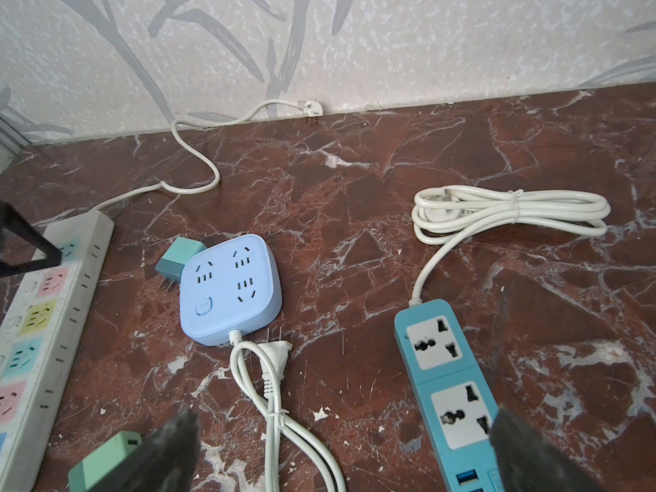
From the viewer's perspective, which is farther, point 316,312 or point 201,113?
point 201,113

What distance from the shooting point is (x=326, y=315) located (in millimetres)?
294

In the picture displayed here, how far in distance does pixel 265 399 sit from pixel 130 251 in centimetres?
28.2

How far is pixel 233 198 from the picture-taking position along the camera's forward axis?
419 mm

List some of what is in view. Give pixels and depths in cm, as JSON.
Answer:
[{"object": "teal power strip", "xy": [437, 348], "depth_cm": 22.6}]

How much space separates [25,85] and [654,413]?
958 mm

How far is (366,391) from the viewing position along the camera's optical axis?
0.818 ft

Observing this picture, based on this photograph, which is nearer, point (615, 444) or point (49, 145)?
point (615, 444)

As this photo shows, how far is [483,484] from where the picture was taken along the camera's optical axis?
17.8cm

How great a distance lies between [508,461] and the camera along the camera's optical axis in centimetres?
8.1

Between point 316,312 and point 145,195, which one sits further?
point 145,195

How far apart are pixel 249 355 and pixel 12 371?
0.784 feet

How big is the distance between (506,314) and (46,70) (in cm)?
78.9

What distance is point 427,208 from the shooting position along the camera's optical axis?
0.962ft

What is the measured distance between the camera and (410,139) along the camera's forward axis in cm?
40.3

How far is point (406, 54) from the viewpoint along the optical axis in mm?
424

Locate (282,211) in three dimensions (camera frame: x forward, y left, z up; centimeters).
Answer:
(38.4, 5.8, 4.0)

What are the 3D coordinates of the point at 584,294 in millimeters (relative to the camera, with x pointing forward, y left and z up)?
(249, -227, -40)
